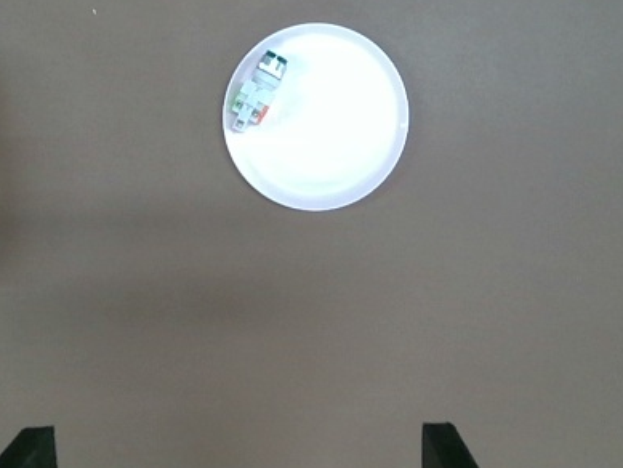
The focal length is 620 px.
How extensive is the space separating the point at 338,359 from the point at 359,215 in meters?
0.159

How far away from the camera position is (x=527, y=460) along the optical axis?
0.696 m

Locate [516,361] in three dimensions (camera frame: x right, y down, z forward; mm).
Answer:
(218, 135, 676)

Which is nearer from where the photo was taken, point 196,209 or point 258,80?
point 258,80

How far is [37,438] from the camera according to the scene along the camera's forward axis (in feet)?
0.476

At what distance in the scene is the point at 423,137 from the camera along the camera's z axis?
0.634 metres

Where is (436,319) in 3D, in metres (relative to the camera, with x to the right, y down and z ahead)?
(0.132, 0.090, 0.668)

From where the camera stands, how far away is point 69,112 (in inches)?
24.86

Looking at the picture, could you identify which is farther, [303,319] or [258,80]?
[303,319]

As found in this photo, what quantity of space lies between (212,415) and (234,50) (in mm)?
395

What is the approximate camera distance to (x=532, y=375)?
679 millimetres

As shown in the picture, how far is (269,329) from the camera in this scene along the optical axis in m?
0.672

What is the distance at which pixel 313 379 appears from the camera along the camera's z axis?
2.236 ft

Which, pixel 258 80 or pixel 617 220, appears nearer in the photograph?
pixel 258 80

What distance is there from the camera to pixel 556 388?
2.235 feet

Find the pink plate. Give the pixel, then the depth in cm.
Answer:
(332, 137), 63.3 cm

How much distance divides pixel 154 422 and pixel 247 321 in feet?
0.523

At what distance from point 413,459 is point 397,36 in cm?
45.3
